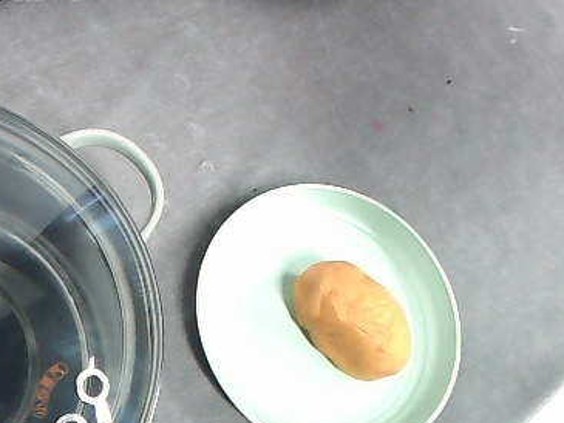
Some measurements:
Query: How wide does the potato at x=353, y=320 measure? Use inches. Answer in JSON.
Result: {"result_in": 2.5}
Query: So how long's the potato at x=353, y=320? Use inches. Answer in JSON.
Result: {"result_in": 3.7}
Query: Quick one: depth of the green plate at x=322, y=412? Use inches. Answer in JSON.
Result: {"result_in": 19.8}
